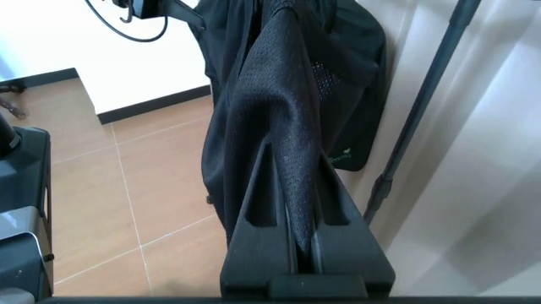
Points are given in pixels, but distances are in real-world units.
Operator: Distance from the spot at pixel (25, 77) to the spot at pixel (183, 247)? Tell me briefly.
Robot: Best guess: 1.89 meters.
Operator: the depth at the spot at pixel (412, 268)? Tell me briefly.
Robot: I'd say 0.88 meters.
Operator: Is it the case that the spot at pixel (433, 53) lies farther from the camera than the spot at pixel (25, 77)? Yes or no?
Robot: no
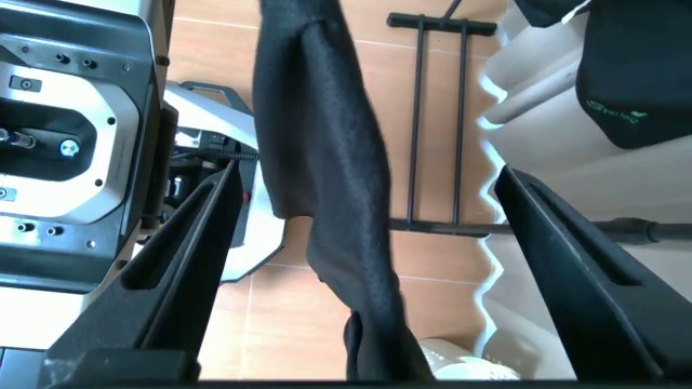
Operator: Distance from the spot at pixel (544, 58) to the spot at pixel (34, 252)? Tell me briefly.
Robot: Best guess: 1.19 meters.
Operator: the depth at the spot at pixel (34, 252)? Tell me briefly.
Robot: I'd say 0.33 meters.
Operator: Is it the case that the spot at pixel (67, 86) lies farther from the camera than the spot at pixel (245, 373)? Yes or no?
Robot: no
